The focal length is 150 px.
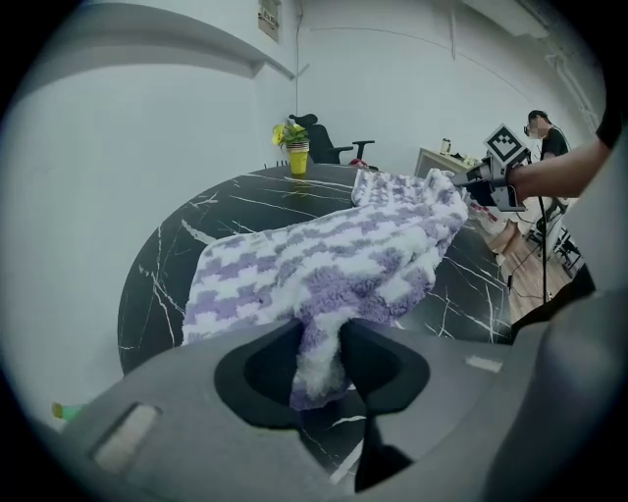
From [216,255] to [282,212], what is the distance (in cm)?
15.1

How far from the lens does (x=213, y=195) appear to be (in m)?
0.38

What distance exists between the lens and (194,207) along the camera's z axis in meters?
0.33

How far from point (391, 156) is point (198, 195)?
202.6 cm

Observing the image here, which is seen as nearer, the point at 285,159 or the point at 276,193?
the point at 276,193

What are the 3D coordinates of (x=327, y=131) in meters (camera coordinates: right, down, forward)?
(0.123, -1.366, 1.489)

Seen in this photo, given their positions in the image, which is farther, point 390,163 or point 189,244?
point 390,163

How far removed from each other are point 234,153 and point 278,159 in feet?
1.99

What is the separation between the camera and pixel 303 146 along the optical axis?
1.337ft

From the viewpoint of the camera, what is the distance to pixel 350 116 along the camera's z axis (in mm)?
1340

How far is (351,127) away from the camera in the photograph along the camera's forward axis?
1431 mm

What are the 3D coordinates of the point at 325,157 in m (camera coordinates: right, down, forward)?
(0.080, -0.849, 1.268)

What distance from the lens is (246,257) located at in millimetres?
168

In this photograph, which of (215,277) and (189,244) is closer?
(215,277)

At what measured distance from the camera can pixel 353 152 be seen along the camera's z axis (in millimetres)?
1626

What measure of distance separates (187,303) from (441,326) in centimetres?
28.6

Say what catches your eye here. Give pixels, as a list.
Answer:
- fluffy towel [323,270]

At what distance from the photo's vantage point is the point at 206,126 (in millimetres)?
556
